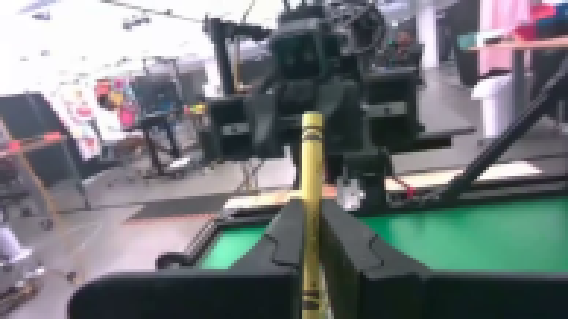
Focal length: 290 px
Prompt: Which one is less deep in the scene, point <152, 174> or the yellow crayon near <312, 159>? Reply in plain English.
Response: The yellow crayon near <312, 159> is closer to the camera.

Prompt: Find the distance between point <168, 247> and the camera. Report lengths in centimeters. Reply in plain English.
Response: Maybe 237 centimeters.

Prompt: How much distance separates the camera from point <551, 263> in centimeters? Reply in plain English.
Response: The depth is 38 centimeters.

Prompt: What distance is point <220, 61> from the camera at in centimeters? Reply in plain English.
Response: 99 centimeters.

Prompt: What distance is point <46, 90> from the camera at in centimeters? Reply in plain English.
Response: It's about 454 centimeters away.

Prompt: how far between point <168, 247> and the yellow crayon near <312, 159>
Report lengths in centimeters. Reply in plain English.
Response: 257 centimeters or so.

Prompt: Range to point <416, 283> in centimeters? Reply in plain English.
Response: Maybe 4 centimeters.

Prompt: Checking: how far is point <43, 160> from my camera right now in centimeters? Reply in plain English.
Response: Around 350 centimeters.

